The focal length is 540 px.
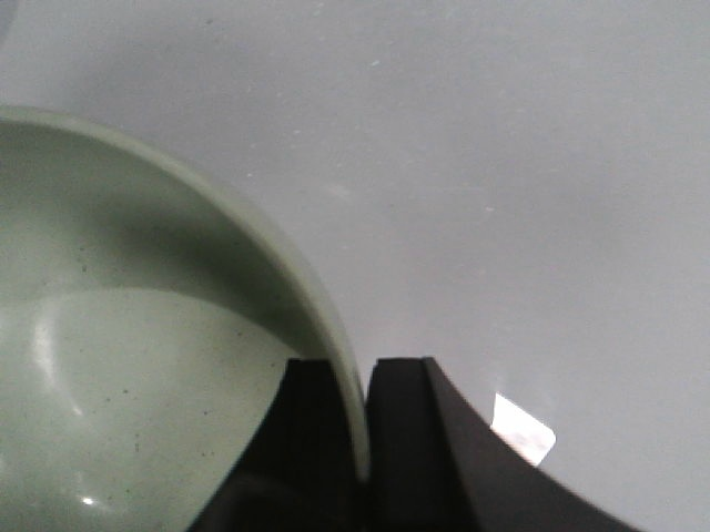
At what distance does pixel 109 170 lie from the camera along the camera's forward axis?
0.448 ft

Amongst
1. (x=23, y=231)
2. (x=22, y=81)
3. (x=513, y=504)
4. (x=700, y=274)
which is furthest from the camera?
(x=22, y=81)

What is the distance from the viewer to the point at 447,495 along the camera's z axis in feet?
0.26

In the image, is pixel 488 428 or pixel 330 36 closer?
pixel 488 428

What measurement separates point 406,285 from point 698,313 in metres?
0.09

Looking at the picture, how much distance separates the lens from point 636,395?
0.18 metres

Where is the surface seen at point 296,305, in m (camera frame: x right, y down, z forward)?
(-0.015, 0.014, 0.151)

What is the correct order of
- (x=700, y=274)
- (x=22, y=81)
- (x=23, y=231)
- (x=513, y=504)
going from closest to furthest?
(x=513, y=504), (x=23, y=231), (x=700, y=274), (x=22, y=81)

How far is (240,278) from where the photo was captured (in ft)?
0.49

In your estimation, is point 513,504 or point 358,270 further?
point 358,270

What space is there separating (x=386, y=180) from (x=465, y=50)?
1.97 inches

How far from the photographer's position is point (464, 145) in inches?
7.28

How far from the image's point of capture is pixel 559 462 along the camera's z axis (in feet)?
0.61

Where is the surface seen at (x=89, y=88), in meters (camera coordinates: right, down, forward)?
(-0.096, -0.061, 0.203)

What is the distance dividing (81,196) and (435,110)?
0.11m

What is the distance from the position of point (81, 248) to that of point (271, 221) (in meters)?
0.06

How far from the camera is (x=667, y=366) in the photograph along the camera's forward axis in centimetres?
17.9

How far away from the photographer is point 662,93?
17.5 cm

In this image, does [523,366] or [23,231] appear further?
[523,366]

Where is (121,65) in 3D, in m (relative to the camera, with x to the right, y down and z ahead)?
(-0.084, -0.068, 0.201)

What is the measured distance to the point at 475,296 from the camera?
187 mm

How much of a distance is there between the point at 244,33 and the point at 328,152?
0.05 m

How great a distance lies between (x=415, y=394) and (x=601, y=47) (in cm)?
13.8
